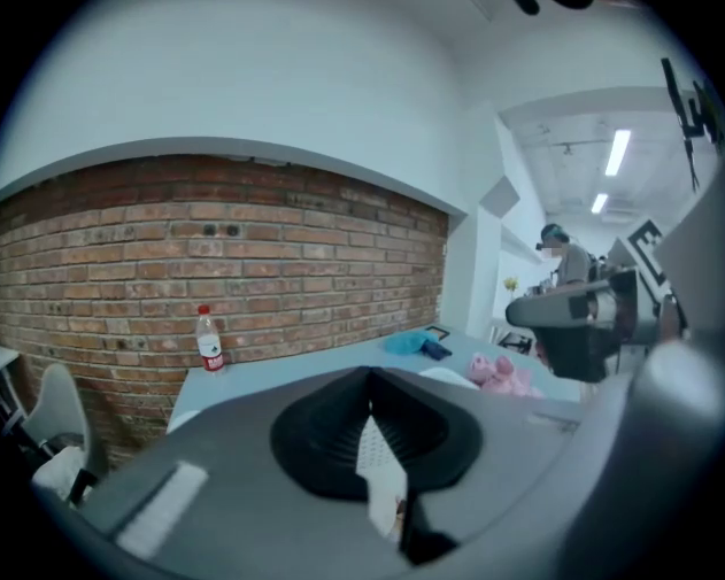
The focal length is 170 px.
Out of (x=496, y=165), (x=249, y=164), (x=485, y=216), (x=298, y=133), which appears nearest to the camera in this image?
(x=298, y=133)

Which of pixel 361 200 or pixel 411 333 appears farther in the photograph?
pixel 411 333

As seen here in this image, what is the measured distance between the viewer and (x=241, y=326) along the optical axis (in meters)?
0.50

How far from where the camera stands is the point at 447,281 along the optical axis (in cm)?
100.5

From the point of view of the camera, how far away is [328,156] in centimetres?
41.9

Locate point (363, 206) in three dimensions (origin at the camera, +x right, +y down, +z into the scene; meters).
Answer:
(0.004, -0.337, 0.652)

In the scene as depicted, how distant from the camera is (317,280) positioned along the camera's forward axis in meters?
0.61

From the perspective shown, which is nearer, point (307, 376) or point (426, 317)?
point (307, 376)

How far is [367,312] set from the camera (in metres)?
0.76

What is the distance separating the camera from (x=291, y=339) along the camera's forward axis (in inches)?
23.57

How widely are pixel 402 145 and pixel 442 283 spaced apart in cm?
78.8

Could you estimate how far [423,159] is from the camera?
1.970 feet

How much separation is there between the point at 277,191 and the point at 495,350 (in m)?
1.10

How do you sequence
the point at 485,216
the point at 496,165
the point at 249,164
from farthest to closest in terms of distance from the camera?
the point at 485,216 → the point at 496,165 → the point at 249,164

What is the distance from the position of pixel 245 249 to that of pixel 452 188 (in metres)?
0.93

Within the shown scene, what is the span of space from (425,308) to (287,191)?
0.88 m

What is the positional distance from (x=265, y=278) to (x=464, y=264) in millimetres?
977

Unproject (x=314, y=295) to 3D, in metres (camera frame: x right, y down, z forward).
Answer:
(-0.175, 0.021, 0.618)

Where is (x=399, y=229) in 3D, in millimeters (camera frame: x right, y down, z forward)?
(170, -283, 767)

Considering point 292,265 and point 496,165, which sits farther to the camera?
point 496,165

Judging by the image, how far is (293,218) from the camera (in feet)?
1.74

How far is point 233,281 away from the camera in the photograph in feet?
1.53

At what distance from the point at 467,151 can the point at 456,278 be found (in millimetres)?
775
